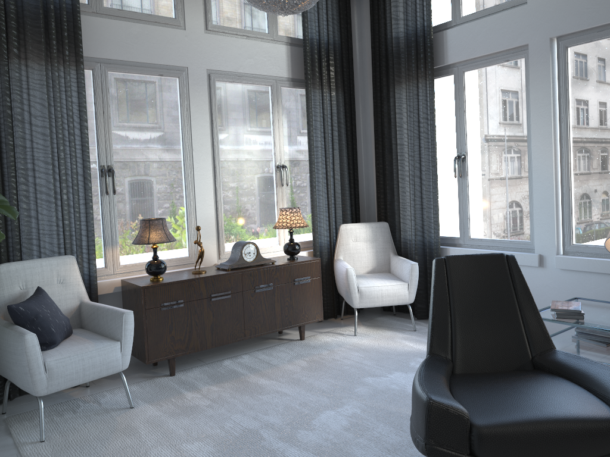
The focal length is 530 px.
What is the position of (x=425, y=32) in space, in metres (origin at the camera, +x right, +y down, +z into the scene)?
(0.98, -1.42, 4.29)

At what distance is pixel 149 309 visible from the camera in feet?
10.6

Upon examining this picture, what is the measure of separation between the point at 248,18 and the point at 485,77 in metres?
1.92

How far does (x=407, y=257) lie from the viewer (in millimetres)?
4601

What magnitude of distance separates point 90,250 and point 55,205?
356 millimetres

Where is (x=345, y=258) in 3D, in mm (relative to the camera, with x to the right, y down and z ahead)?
(344, 439, 4521)

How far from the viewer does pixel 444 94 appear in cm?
434

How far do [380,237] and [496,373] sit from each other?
2.40 metres

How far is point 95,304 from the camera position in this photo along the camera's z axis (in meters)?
3.11

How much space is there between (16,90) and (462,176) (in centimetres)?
319

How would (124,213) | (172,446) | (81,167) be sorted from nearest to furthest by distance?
(172,446), (81,167), (124,213)

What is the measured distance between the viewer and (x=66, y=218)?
3230mm

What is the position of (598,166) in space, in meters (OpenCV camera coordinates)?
(1.90, -0.27, 3.43)

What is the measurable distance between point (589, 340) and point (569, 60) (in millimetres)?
1836

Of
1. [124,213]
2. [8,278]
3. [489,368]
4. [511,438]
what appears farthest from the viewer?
[124,213]

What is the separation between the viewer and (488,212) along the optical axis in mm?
4089

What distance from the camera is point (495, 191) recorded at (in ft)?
13.2

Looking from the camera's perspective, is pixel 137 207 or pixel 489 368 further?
pixel 137 207

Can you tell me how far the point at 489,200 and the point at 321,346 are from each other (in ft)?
5.58

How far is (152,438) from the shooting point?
2.51m

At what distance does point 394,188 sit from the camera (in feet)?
15.3

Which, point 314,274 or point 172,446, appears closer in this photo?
point 172,446

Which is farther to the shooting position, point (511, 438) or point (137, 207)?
point (137, 207)
